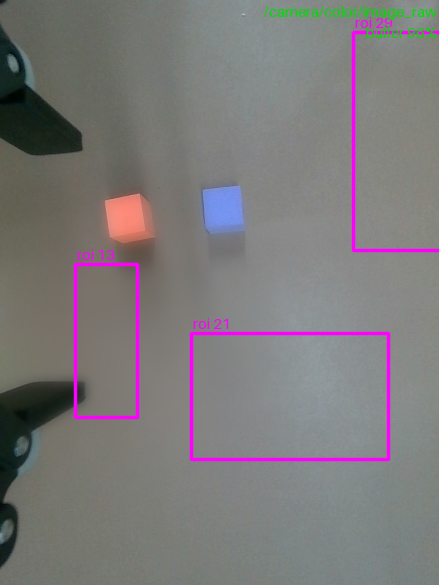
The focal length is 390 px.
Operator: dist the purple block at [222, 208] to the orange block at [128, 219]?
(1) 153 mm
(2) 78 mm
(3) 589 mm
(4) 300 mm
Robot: (1)
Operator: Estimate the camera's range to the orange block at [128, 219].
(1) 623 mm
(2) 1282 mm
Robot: (1)
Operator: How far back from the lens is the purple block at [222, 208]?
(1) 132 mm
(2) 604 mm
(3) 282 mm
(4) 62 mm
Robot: (2)
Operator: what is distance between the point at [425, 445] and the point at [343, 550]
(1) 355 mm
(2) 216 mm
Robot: (2)
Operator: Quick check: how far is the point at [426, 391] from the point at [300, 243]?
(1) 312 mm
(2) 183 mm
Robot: (1)
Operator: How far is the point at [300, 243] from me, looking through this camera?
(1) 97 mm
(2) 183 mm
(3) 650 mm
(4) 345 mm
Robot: (3)
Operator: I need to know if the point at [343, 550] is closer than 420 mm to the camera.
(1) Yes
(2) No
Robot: (2)
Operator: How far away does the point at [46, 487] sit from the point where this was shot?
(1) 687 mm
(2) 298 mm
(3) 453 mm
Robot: (1)
